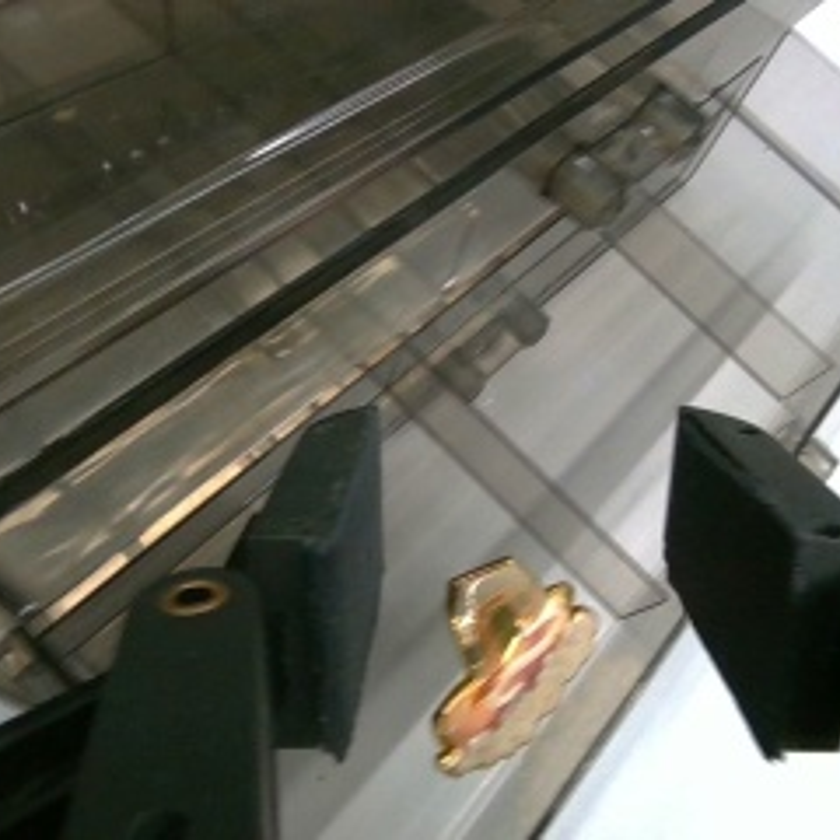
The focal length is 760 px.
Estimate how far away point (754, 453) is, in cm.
8.7
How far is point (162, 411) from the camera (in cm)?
7.3
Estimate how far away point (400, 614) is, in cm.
17.3
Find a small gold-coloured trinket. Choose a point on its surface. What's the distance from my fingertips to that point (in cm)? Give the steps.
Where the fingertips would meet: at (527, 470), depth ≈ 11.4 cm
Small gold-coloured trinket: at (512, 663), depth ≈ 12.7 cm
Ahead = object depth - fingertip depth = 12.7 - 11.4 = 1.3 cm
Right of the fingertips ≈ -0.1 cm
Down from the fingertips ≈ 3.3 cm
Straight-line distance = √(ahead² + right² + down²) = √(1.3² + (-0.1)² + 3.3²) = 3.5 cm
